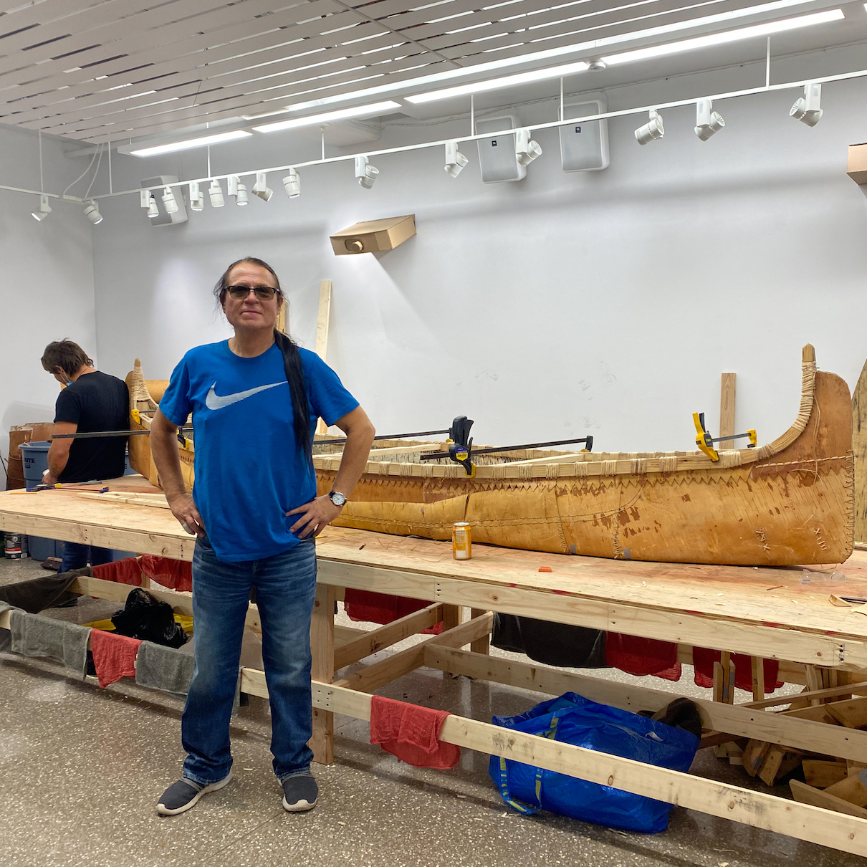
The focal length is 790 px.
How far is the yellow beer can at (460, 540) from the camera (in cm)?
275.2
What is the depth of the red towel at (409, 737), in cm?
260.9
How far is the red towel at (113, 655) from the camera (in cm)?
335.9
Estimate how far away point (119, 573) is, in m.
4.51
